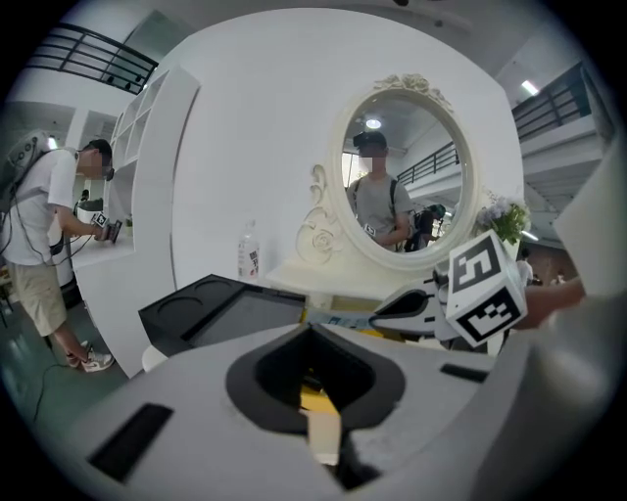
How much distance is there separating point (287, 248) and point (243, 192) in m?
0.312

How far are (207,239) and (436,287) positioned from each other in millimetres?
875

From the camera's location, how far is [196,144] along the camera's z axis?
0.588 m

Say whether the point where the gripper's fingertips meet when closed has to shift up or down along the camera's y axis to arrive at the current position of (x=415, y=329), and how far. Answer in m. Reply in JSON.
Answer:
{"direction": "down", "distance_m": 0.041}

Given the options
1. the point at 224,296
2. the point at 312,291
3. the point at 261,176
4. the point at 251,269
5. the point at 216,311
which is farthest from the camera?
the point at 261,176

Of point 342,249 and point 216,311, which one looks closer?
point 216,311

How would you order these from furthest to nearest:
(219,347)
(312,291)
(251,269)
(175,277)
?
(175,277) > (251,269) > (312,291) > (219,347)

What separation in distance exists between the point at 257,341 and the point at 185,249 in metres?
0.970

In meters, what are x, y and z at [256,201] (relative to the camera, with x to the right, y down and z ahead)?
(-0.231, -0.205, 0.574)

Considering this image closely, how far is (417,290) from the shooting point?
0.596 ft

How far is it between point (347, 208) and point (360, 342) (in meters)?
0.388

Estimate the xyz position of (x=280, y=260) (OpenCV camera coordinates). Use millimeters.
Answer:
(-128, 43, 598)

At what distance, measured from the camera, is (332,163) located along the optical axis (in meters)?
0.393

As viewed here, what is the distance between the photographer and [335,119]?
1.194 feet

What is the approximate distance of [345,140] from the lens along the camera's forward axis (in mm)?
388

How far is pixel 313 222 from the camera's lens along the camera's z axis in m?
0.446

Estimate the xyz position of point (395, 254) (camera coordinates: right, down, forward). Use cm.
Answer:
(25.7, 1.4, 42.0)

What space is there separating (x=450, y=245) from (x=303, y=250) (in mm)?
478

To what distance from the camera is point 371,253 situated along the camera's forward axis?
1.390 ft

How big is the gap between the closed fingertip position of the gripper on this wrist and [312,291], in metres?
0.235

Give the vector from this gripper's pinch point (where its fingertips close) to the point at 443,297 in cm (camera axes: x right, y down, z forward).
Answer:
(13.9, 0.0, 1.9)

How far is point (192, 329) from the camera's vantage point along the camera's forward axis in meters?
0.166

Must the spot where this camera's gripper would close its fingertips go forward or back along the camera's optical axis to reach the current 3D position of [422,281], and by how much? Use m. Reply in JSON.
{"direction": "forward", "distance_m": 0.076}

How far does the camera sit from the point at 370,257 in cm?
42.8

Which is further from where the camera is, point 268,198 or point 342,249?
point 268,198

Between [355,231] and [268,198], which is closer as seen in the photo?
[355,231]

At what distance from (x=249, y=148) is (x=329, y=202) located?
1.490 ft
